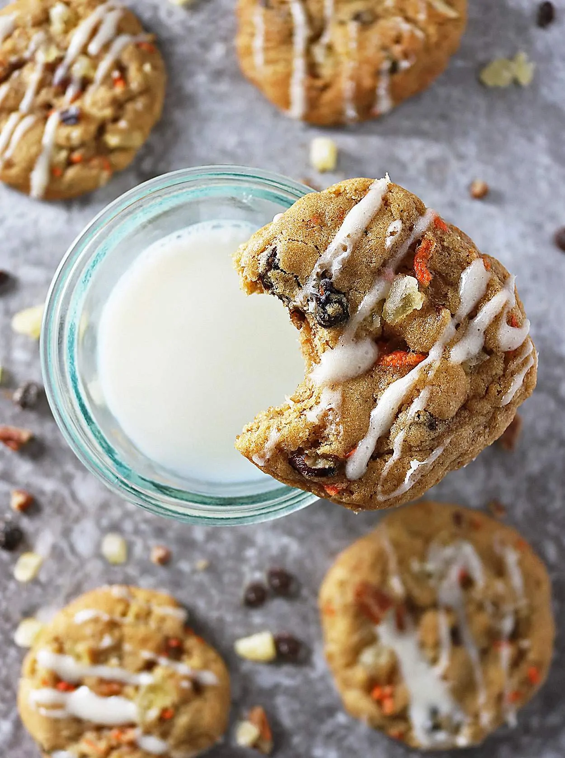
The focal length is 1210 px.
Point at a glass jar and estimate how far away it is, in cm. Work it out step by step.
Pixel: (83, 321)
Endpoints: (141, 506), (156, 178)
Span in pixels = sqrt((156 - 141)^2 + (506 - 178)^2) = 328 px
Actual span: about 7.8 cm
Distance from the camera = focal length * actual span / span in pixels = 1210 * 7.8 / 328 = 28.8 cm
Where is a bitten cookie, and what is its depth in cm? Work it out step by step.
Pixel: (383, 346)
Endpoints: (368, 180), (400, 502)
Span in pixels = sqrt((400 - 368)^2 + (502 - 180)^2) = 324 px
Actual span: about 6.4 cm
Distance from the camera = focal length * actual span / span in pixels = 1210 * 6.4 / 324 = 23.9 cm
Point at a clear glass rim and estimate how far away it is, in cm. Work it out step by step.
Pixel: (61, 380)
Endpoints: (131, 190), (171, 517)
Span in pixels = sqrt((171 - 131)^2 + (517 - 190)^2) = 329 px
Actual span: about 7.8 cm
Distance from the camera = focal length * actual span / span in pixels = 1210 * 7.8 / 329 = 28.7 cm
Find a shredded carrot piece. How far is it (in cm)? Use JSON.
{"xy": [400, 359], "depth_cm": 24.0}
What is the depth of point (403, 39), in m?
0.34
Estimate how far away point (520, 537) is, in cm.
34.4
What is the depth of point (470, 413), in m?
0.24
